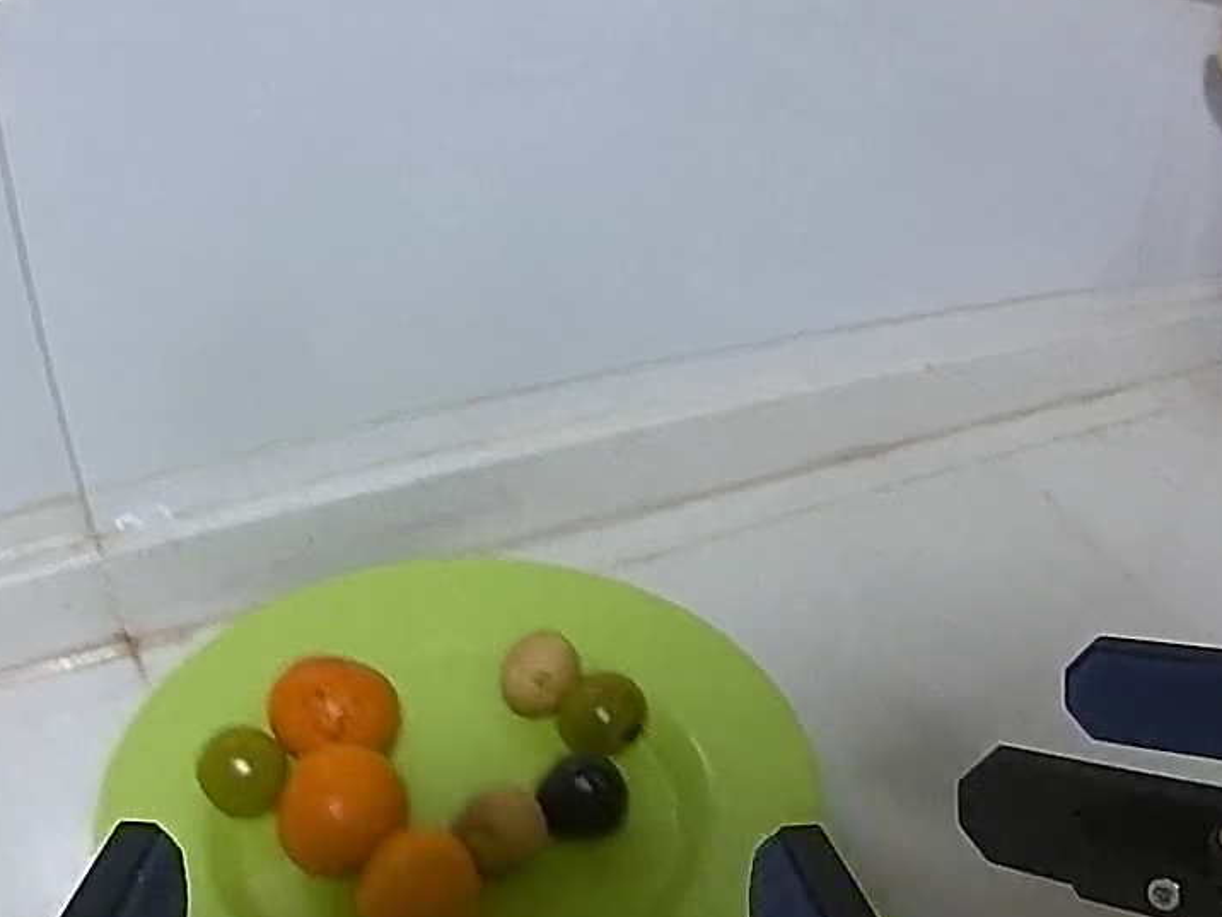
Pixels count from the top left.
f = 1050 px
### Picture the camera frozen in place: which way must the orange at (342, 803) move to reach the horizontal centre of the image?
right

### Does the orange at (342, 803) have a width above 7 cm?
no

